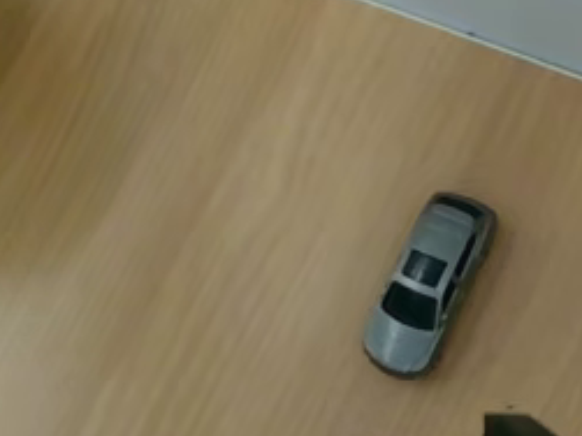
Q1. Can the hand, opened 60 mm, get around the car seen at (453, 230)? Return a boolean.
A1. True

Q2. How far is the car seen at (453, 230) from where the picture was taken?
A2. Roughly 30.8 cm from the viewpoint.

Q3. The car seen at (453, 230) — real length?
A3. I'd put the car seen at (453, 230) at 6.6 cm.

